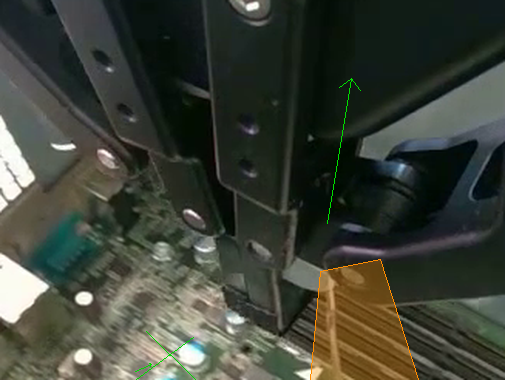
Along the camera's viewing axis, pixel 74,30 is 8.7 centimetres out.
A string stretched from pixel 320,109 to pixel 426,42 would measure 2.1 centimetres.
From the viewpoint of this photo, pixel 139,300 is 22.9 centimetres away.
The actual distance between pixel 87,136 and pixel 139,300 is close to 11.9 centimetres.
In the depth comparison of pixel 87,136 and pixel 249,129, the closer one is pixel 249,129.
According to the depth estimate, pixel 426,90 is 7.5 centimetres from the camera.
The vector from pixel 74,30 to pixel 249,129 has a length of 2.7 centimetres.
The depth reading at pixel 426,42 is 6.8 centimetres.
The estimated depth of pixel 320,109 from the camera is 8.6 centimetres.
